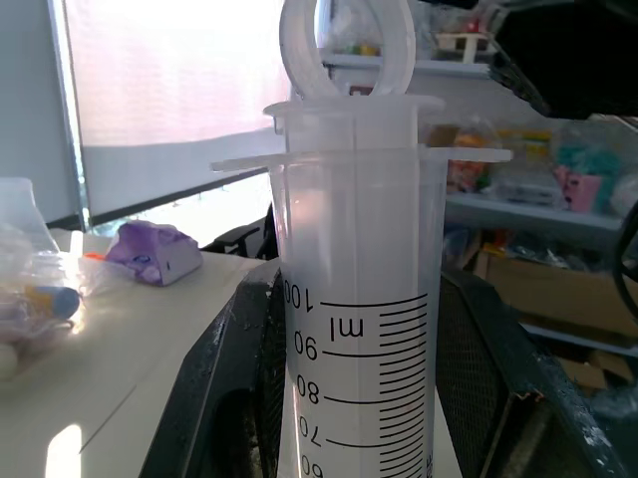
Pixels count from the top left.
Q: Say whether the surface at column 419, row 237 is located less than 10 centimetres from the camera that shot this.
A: yep
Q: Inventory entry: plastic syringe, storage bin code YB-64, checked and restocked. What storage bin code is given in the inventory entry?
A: YB-64
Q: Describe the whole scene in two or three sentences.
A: A large clear plastic syringe with black markings stands upright between the dark jaws of a gripper, with its scale upside down. Behind it is a pale tabletop with a purple packet and some clear plastic bags on the left. Shelves filled with assorted items and a bright window with a blind are in the background.
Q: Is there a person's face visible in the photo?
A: No, there isn't.
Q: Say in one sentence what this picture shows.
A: It shows a close view of a big translucent syringe near black gripper parts, in a room with a table and cluttered shelves.
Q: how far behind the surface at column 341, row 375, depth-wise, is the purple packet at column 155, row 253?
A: 52.1 centimetres
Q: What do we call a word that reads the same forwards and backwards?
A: A word that reads the same both ways is called a palindrome.
